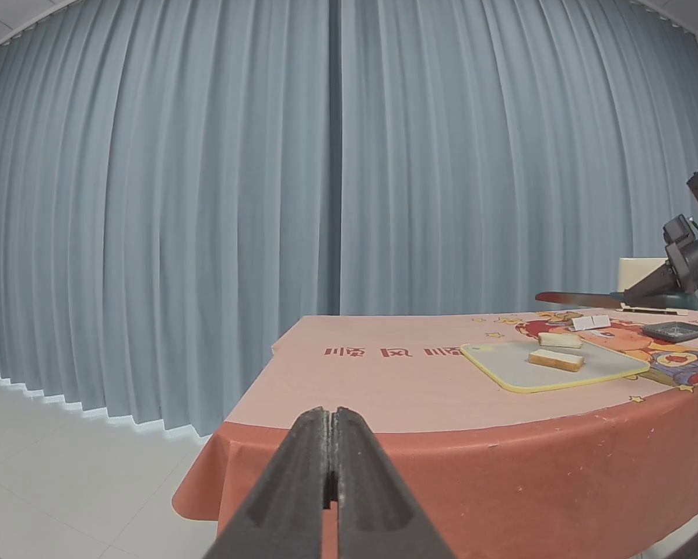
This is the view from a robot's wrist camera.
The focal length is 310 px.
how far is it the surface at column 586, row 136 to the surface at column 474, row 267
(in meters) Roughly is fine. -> About 0.9 m, straight-line.
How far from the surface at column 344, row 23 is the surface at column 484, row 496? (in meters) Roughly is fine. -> It's about 1.7 m.
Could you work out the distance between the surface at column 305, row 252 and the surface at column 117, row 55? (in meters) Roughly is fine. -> The distance is about 1.7 m.
